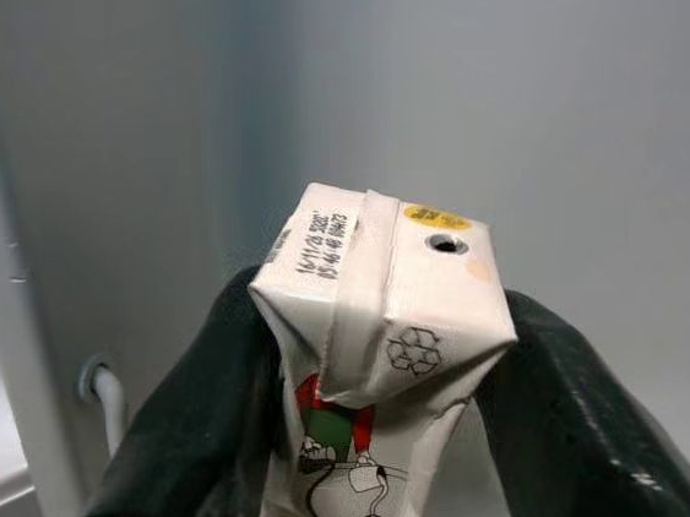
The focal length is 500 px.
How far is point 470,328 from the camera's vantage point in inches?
2.64

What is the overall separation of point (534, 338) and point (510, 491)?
0.02 metres

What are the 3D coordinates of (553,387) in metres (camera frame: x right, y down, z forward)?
(0.027, 0.017, 0.065)

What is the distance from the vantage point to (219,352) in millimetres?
65

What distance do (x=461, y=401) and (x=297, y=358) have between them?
0.03 metres

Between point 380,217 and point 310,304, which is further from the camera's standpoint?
point 380,217

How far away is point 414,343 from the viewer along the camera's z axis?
0.07 m

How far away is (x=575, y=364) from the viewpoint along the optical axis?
66 mm

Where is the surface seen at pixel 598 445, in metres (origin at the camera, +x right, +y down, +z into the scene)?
(0.030, 0.022, 0.058)

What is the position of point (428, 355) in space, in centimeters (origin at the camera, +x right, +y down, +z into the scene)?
(1.2, 1.3, 6.9)

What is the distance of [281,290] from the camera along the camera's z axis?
0.07m

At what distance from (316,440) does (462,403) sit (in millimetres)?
23

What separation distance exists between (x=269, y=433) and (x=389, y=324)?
0.084 feet

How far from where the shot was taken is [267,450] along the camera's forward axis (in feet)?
0.25

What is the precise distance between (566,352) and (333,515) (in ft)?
0.16

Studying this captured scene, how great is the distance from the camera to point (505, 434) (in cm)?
7.5

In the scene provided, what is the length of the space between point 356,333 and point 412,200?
0.06m

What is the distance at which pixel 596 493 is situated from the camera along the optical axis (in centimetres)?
5.7

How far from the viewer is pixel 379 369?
7.1cm

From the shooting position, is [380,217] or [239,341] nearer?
[239,341]
